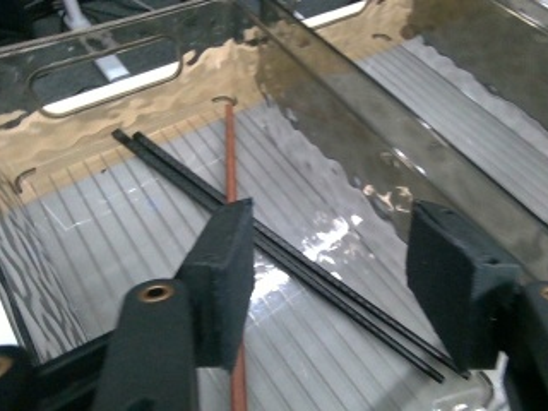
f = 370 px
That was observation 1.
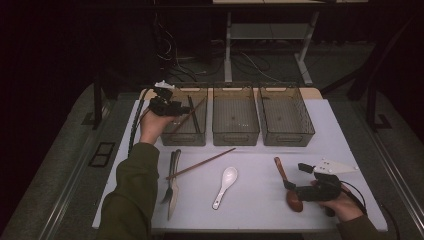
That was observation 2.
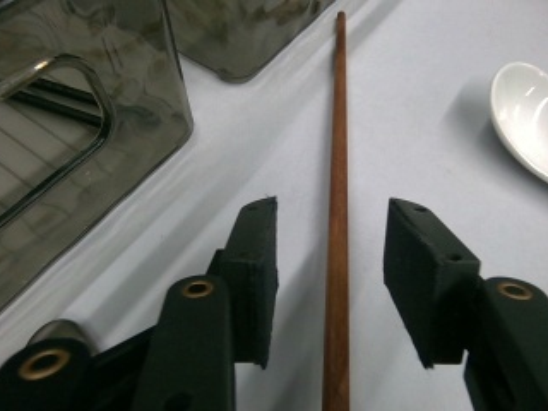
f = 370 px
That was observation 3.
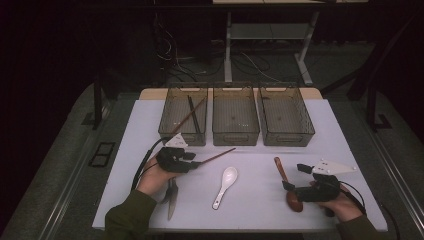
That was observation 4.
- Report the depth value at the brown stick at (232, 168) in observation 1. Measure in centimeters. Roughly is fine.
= 24
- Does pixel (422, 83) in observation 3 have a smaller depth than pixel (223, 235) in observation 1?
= no
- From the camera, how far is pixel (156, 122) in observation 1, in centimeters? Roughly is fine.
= 26
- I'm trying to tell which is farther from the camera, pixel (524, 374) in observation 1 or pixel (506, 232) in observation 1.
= pixel (506, 232) in observation 1
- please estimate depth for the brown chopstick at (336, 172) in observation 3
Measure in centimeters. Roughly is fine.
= 15
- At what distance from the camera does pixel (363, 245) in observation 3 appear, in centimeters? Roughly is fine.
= 14
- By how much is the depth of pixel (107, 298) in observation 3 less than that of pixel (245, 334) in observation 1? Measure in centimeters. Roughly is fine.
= 6
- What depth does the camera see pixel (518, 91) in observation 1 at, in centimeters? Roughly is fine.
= 29
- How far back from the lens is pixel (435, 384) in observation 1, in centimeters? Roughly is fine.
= 18
